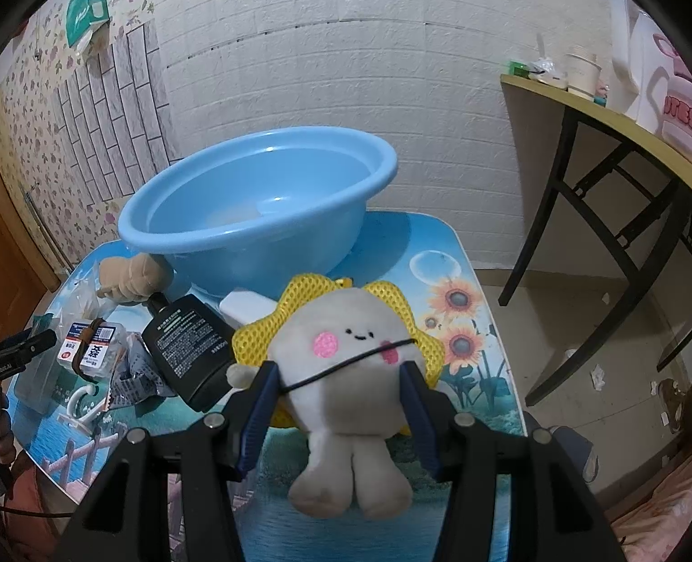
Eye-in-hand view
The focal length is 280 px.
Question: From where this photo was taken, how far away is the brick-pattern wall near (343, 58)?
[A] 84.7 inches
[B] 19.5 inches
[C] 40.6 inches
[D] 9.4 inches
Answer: [B]

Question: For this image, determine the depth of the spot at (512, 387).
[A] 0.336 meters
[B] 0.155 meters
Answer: [B]

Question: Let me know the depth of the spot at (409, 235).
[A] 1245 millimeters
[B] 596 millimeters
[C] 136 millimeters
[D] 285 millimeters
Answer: [D]

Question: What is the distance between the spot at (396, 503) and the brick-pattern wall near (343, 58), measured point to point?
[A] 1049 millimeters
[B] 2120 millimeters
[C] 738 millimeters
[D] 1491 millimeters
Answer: [C]

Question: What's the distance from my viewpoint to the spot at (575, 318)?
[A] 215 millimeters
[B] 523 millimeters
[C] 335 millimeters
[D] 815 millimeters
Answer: [D]

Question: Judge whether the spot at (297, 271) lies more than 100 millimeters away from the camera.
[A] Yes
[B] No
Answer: [A]

